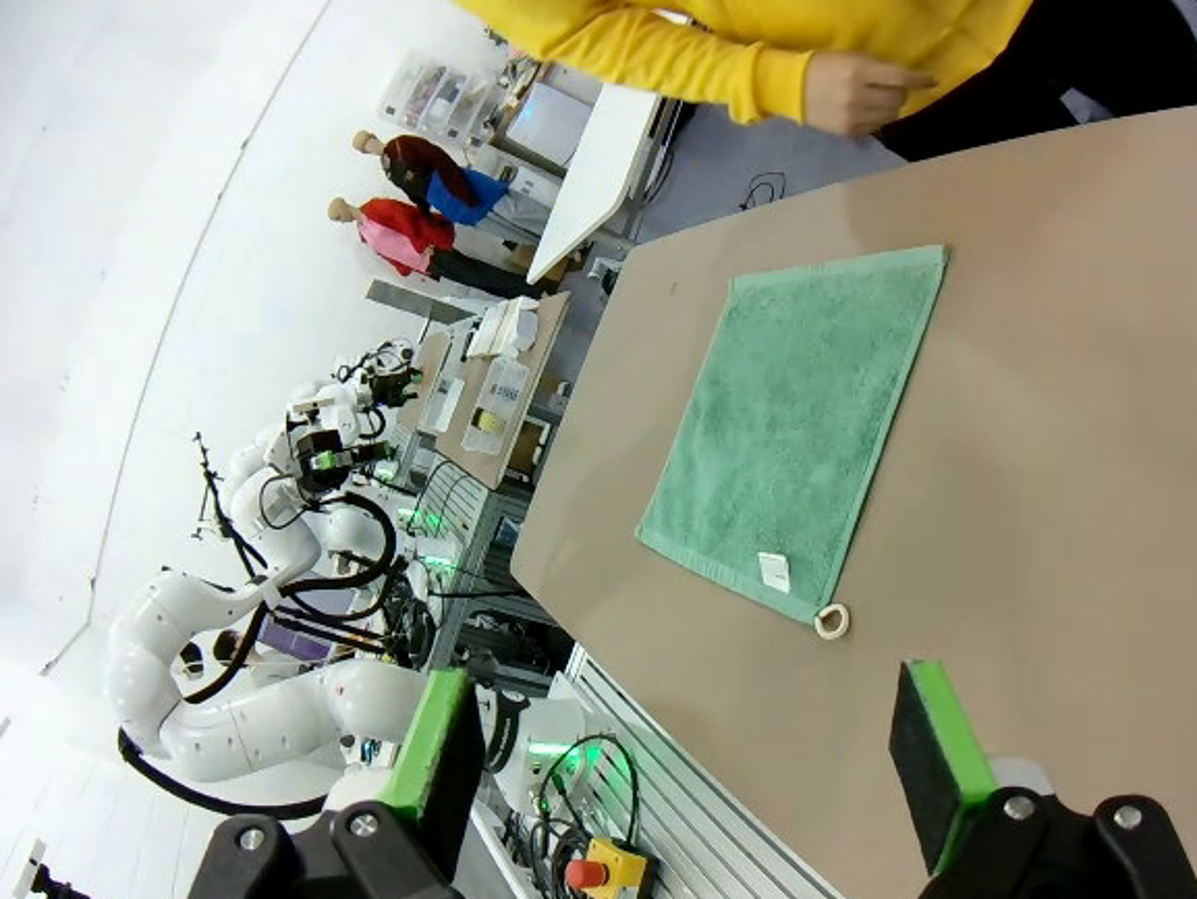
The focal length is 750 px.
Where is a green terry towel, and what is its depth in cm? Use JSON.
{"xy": [814, 345], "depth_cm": 71.0}
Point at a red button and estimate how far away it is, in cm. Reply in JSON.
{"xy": [583, 875], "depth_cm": 81.3}
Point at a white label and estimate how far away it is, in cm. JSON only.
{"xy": [772, 563], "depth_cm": 65.2}
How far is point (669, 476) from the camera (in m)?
0.871
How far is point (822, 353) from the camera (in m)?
0.694
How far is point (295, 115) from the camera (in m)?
4.029
